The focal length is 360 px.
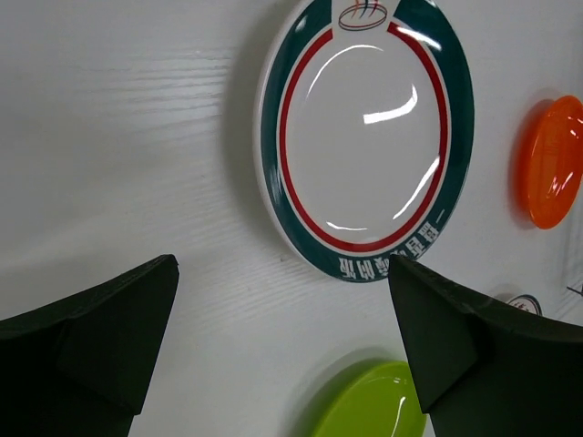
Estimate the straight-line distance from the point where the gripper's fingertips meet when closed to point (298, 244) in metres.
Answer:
0.07

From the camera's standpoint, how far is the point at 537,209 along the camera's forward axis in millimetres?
414

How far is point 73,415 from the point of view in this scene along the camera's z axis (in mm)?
82

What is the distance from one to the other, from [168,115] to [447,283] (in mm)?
151

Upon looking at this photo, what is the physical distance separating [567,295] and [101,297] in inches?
26.01

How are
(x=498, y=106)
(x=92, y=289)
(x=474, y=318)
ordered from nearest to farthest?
(x=474, y=318) < (x=92, y=289) < (x=498, y=106)

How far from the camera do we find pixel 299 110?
0.22m

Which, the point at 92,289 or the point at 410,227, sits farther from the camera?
the point at 410,227

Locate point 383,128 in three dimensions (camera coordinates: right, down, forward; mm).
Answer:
(65, -70, 262)

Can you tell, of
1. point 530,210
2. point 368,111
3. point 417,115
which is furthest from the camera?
point 530,210

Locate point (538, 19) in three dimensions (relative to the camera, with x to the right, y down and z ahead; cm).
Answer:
(24.4, -20.4, 35.3)

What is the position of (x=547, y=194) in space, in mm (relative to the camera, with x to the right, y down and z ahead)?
(306, -35, 425)

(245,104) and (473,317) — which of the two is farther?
(245,104)

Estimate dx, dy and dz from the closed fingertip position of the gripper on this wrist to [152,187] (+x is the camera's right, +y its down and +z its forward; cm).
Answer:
(-6.7, -3.5, 3.3)

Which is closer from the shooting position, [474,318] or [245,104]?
[474,318]

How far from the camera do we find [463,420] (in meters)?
0.09

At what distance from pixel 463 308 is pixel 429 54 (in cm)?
23.1

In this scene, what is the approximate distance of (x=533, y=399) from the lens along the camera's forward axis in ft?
0.20

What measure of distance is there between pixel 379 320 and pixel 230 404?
0.14 metres

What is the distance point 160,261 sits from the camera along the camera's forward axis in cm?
13.5

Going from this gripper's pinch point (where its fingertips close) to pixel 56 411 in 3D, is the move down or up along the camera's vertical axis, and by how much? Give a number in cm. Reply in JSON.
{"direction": "down", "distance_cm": 2.4}

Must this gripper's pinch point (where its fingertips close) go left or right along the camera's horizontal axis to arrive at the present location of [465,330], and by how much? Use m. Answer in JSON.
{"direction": "right", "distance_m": 0.046}

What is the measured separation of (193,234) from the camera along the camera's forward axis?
7.82 inches

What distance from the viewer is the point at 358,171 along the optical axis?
0.842 feet

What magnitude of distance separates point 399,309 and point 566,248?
1.678 feet

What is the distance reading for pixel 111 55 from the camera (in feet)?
0.53

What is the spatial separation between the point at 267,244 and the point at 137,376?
12.3 centimetres
